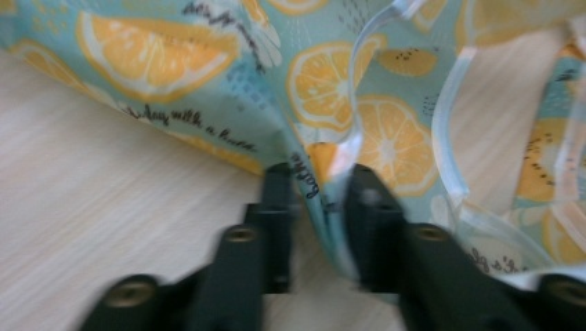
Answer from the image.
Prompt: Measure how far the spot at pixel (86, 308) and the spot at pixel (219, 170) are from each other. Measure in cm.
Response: Approximately 6.5 cm.

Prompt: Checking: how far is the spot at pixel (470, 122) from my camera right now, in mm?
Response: Close to 137 mm.

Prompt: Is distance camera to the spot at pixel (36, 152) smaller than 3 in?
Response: no

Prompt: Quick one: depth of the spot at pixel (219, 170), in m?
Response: Roughly 0.122 m.

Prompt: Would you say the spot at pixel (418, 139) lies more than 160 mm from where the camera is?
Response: no

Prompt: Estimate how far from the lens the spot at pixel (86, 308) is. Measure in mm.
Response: Somewhere near 100 mm.

